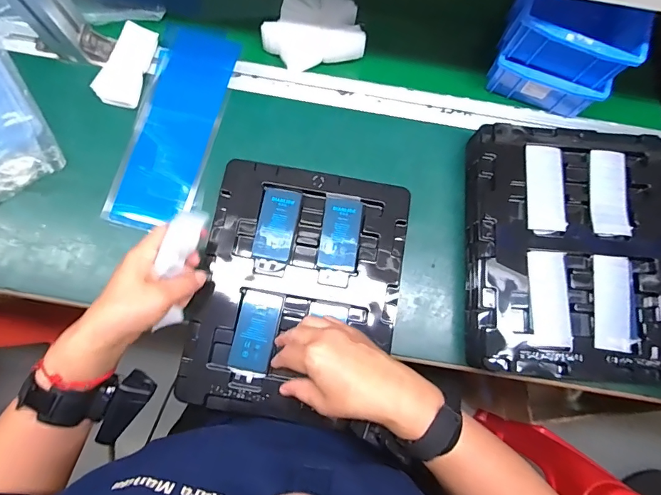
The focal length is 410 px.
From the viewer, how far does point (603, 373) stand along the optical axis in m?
0.438

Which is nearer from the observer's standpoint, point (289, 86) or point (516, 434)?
point (289, 86)

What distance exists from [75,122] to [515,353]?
0.574m

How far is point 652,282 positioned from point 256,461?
445 mm

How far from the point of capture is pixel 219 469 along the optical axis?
28.5 cm

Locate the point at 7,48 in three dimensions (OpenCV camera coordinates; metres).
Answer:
(-0.405, -0.250, 0.518)

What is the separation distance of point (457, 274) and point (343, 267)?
142 millimetres

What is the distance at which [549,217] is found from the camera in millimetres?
456

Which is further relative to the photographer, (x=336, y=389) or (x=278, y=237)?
(x=278, y=237)

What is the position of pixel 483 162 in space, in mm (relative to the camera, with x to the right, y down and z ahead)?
(174, -97, 471)

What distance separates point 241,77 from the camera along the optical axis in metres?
0.537

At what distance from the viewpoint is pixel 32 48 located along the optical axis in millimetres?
524

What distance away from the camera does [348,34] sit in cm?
50.5

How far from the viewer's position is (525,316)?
44.0 cm

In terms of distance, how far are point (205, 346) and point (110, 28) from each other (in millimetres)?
423

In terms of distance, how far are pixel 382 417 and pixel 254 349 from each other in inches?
6.41

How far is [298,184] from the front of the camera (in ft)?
1.590

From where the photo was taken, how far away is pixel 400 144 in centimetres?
51.3

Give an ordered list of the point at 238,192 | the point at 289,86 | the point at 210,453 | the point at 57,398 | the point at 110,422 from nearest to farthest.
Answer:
the point at 210,453
the point at 57,398
the point at 110,422
the point at 238,192
the point at 289,86

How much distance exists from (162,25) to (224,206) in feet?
0.863

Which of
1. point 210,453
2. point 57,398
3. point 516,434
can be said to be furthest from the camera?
point 516,434

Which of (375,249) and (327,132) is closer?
(375,249)

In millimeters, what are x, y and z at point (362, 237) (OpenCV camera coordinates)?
(36, -12, 476)
